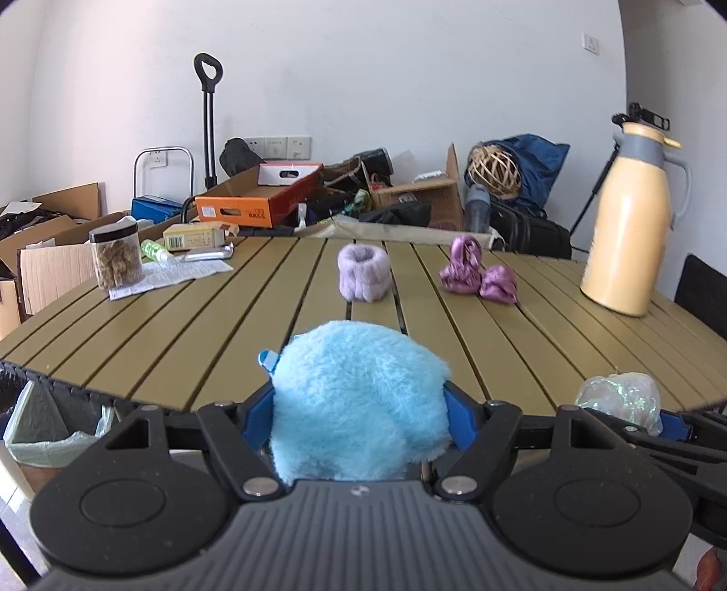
Please identify which of the bag at pixel x=528, y=234 and the fluffy lilac towel roll at pixel x=364, y=265 is nearest the camera. Should be the fluffy lilac towel roll.
I'm curious how wide the fluffy lilac towel roll at pixel x=364, y=265 is. A rough figure will do. Roughly 6 cm.
Compute the norm of the vector from the fluffy lilac towel roll at pixel x=364, y=265 to the jar at pixel x=114, y=242. A rough figure will do. Straight line: 38 cm.
Give me the range from the camera to the jar at pixel x=114, y=242. A rough figure will do. That's 41 cm.
